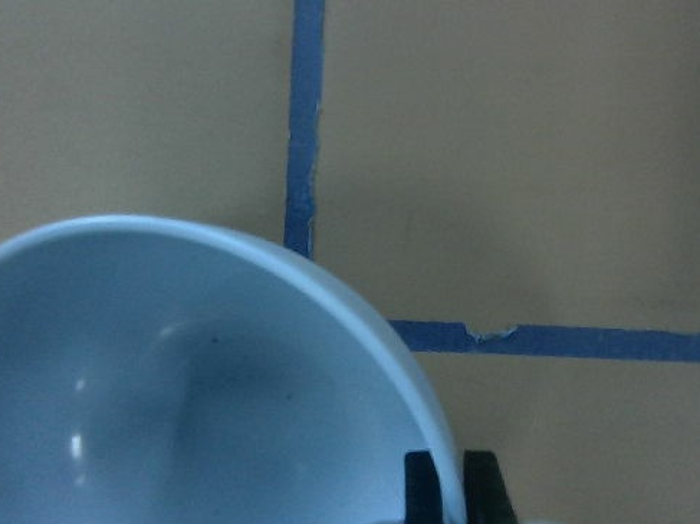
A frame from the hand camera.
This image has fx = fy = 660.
Question: How far away does the point at (298, 69) sit from the point where this was shot, in cm?
Answer: 21.4 centimeters

Question: Which is the more faraway one, the point at (161, 227) or the point at (447, 384)?
Answer: the point at (447, 384)

Question: what depth is the point at (393, 447) at
Give it in cm.
Answer: 19.3 centimeters

Question: How much further away from here is the point at (155, 141) than the point at (3, 461), in cm?
Answer: 3.0 centimeters

Question: For this image, determine the depth of the bowl near (150, 411). Give it in cm.
Answer: 20.8 centimeters

